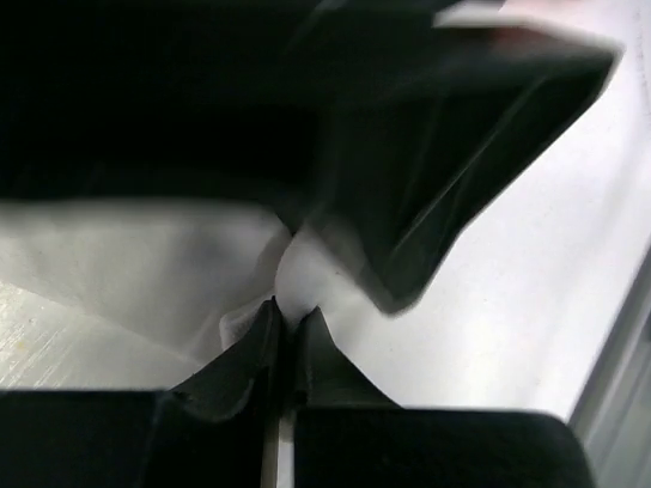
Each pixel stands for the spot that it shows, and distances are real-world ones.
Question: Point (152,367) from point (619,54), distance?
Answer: approx. 27.4 cm

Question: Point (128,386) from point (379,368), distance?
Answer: approx. 8.9 cm

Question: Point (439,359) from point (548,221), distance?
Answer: approx. 8.8 cm

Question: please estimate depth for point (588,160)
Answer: approx. 23.7 cm

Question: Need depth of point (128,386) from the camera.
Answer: approx. 13.8 cm

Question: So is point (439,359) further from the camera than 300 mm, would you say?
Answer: nope

